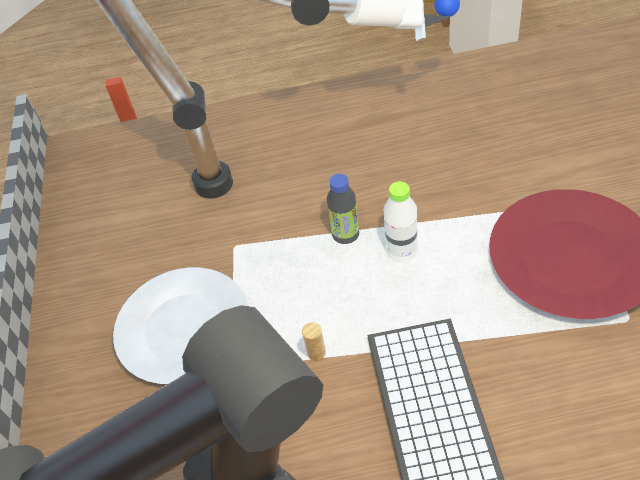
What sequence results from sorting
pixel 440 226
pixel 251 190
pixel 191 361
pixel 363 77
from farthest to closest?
pixel 363 77 > pixel 251 190 > pixel 440 226 > pixel 191 361

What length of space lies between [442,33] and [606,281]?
1.854 meters

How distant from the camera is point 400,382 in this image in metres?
1.066

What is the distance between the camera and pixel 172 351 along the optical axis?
1.158 meters

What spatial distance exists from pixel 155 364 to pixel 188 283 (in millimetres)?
154

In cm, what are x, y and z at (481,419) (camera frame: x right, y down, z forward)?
(22.2, 24.6, 102.0)

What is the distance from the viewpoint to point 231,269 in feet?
4.118

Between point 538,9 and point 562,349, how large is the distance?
2082 millimetres

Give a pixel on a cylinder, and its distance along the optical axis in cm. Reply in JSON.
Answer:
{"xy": [314, 341], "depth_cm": 108.1}

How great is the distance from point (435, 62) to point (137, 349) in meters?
0.845

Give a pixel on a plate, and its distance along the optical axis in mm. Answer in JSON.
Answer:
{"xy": [569, 253], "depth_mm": 1193}

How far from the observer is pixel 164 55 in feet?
3.764

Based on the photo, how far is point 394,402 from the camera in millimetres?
1049

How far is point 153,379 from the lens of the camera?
111.7 cm

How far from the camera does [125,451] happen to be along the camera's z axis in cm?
73.1

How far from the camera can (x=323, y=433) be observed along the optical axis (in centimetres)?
104.9

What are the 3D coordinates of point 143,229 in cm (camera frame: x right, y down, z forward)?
(-31.7, -1.9, 133.6)

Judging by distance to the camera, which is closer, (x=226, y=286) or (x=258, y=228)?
(x=226, y=286)

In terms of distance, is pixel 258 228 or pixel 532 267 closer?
pixel 532 267
